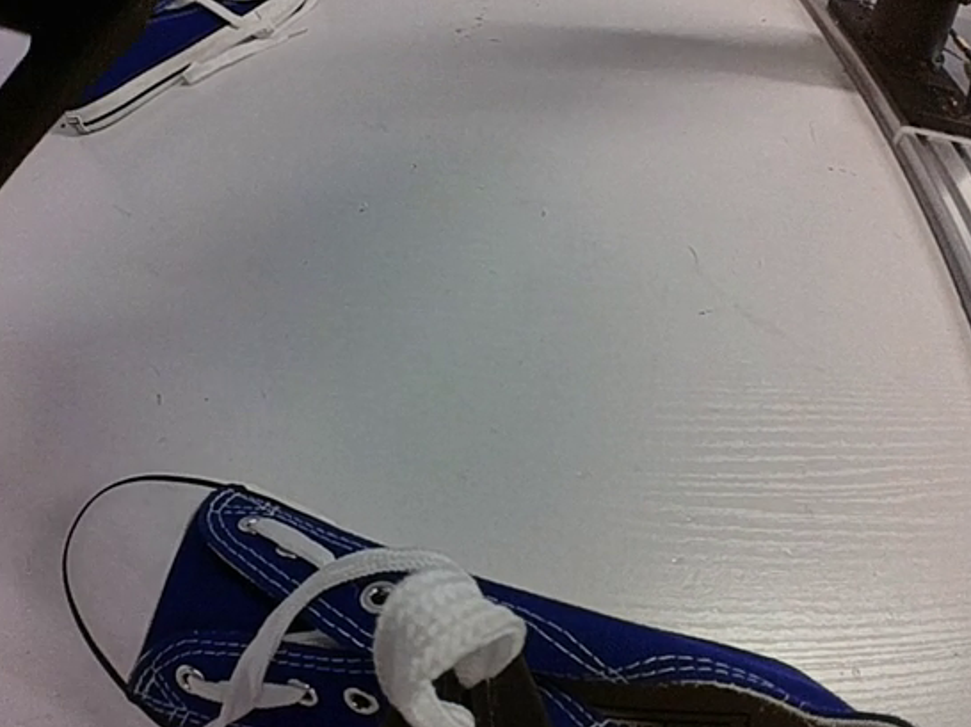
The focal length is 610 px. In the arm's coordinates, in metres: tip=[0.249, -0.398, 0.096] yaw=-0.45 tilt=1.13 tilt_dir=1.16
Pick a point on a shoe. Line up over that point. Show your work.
Shoe: at (280, 639)
Spot straight below the gripper: (498, 687)
Error right in the picture: about -0.051 m
Error up in the picture: about 0.005 m
Picture right, in the arm's axes = (cos(yaw), sin(yaw)) = (cos(-0.45), sin(-0.45)) = (0.900, -0.435)
Picture up, in the arm's axes = (-sin(yaw), cos(yaw)) = (0.435, 0.900)
Move = error right * picture right + error up * picture up = -0.051 * (0.900, -0.435) + 0.005 * (0.435, 0.900) = (-0.044, 0.027) m
New position = tip + move = (0.249, -0.398) + (-0.044, 0.027) = (0.205, -0.371) m
Length of the move = sqrt((-0.044)^2 + 0.027^2) = 0.052 m
Already lined up (within 0.02 m)? 0.052 >= 0.02, so no
